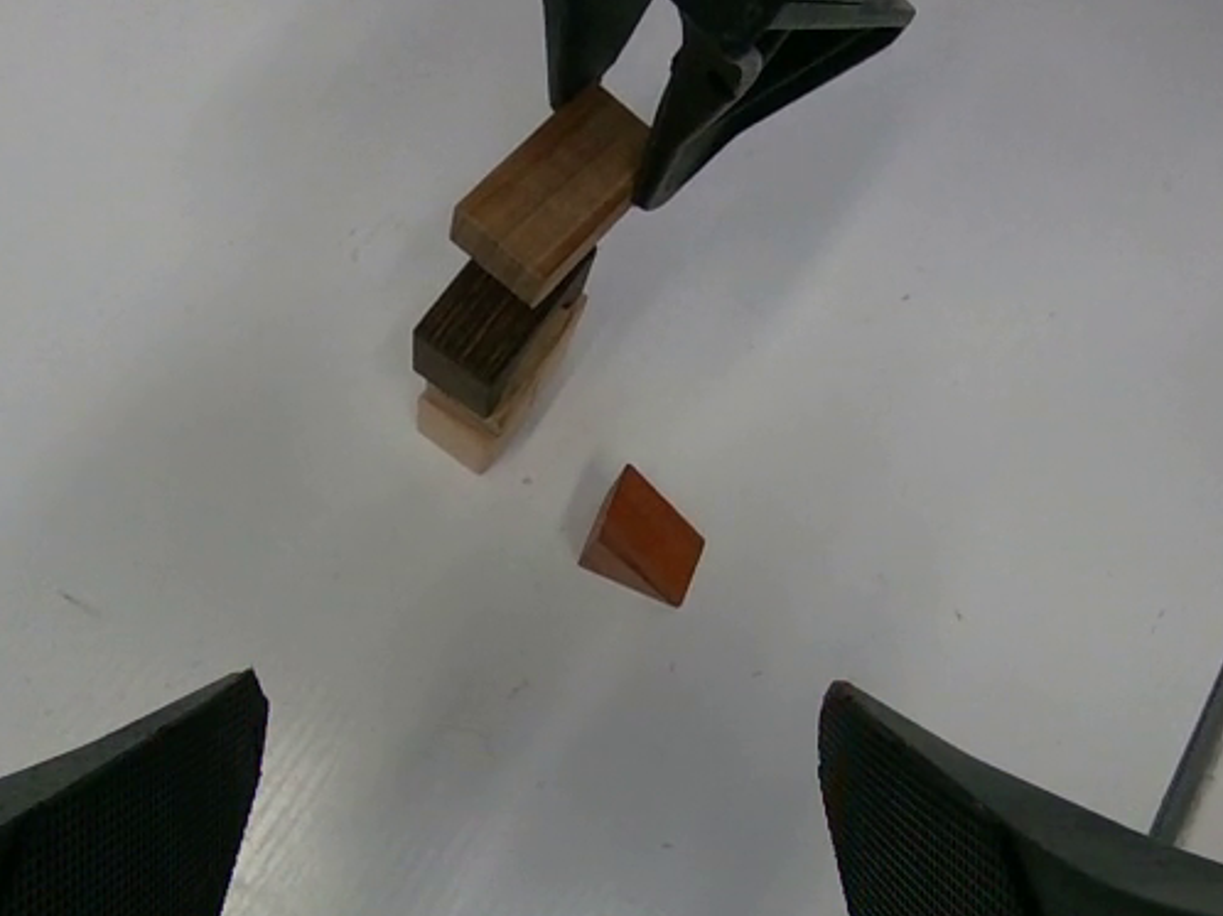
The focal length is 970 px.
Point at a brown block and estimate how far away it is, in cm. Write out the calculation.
Pixel: (546, 205)
Endpoints: (515, 151), (602, 233)
Size in pixels = √((602 − 515)² + (233 − 151)²) = 120 px
Actual size ≈ 3.1 cm
Depth = focal length × actual size / size in pixels = 970 × 3.1 / 120 = 25.1 cm
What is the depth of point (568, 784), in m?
0.34
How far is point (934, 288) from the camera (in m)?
0.41
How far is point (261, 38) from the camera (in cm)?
38.0
